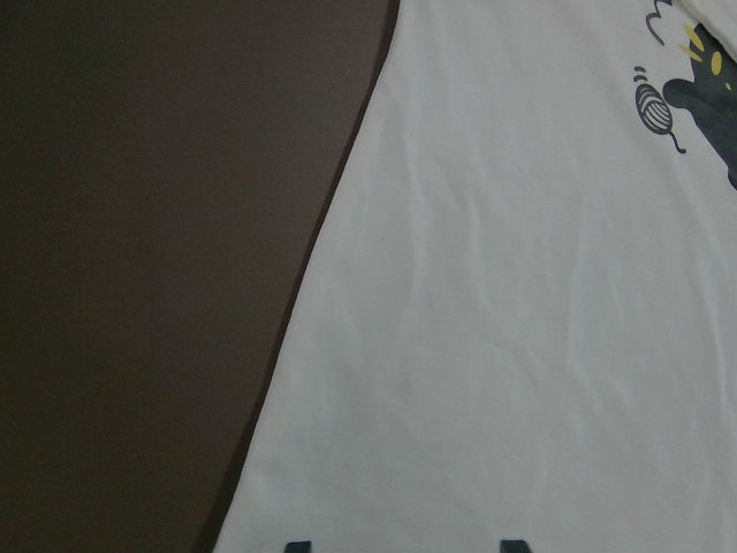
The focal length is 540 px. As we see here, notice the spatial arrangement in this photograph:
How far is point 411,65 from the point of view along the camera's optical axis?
9.04 inches

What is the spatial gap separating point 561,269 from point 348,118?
0.394 feet

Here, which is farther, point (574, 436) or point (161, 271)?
point (574, 436)

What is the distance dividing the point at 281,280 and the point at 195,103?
6.9 centimetres

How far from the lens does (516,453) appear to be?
0.735 ft

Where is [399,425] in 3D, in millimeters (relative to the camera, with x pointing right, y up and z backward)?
(11, -55, -202)

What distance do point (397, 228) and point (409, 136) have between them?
0.041m

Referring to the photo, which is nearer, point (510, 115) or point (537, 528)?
point (537, 528)

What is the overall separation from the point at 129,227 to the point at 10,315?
0.138ft

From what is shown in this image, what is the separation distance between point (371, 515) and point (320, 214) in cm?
11.1

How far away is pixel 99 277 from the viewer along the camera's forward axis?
0.167m

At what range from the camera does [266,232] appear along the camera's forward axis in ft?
0.630

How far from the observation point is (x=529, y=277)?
241 millimetres

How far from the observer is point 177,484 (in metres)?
0.168

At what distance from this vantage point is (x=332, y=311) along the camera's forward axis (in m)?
0.197

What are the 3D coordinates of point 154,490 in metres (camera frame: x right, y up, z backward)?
(-0.066, -0.065, -0.165)

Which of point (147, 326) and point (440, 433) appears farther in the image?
point (440, 433)

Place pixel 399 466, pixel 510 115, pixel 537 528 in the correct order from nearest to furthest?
pixel 399 466
pixel 537 528
pixel 510 115

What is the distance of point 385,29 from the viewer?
0.747 feet

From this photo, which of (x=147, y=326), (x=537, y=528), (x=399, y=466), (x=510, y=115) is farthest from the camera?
(x=510, y=115)

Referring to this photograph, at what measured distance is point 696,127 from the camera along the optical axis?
0.313 m

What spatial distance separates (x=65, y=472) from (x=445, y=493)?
131mm

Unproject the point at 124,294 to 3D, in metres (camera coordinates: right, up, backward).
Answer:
(-0.077, -0.005, -0.169)
